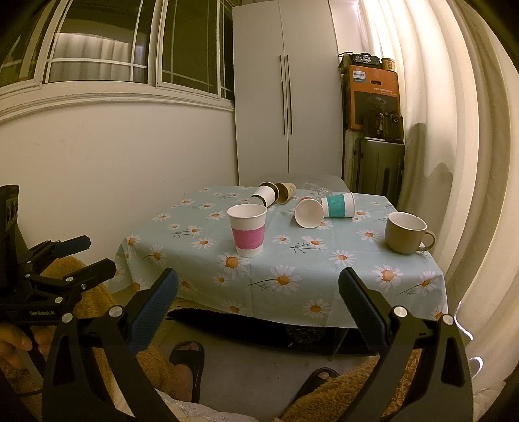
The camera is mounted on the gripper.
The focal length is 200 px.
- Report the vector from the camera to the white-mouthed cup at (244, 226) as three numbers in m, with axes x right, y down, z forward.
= (-0.023, 0.019, 0.360)
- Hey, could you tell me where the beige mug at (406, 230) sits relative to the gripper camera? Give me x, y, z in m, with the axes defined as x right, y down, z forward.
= (0.302, 0.030, 0.319)
